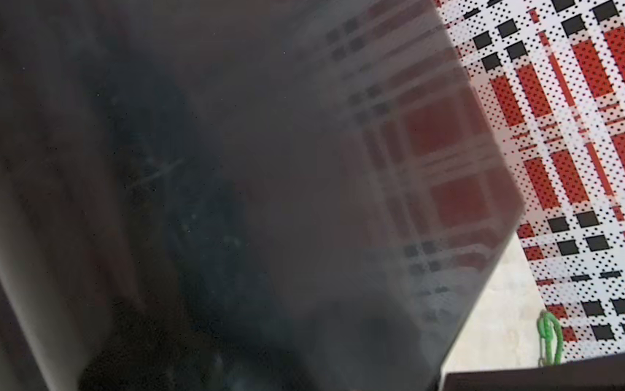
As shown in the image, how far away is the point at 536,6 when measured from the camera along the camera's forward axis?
68.8 centimetres

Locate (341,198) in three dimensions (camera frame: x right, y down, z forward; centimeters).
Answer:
(0.6, 0.0, 13.5)

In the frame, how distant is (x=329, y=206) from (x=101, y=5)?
71mm

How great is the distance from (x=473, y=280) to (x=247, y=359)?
0.102 metres

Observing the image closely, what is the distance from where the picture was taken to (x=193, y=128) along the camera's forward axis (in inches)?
3.92

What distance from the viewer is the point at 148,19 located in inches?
3.94

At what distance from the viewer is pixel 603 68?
67.3cm

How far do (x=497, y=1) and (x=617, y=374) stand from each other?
59.6cm

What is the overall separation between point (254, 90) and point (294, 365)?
0.199 ft

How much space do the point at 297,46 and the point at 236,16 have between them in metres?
0.022

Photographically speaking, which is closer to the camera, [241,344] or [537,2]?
[241,344]

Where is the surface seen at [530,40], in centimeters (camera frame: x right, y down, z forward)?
(27.3, -19.3, 70.3)

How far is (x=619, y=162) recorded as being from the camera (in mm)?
694

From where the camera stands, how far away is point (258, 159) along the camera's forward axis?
0.114 m

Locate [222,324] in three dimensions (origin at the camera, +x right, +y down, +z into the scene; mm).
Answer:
(-16, 20, 85)

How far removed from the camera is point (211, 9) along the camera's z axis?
0.382 ft

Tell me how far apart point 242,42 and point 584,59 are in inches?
26.19

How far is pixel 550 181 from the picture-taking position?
0.740 m

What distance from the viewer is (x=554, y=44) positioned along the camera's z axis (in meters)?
0.691
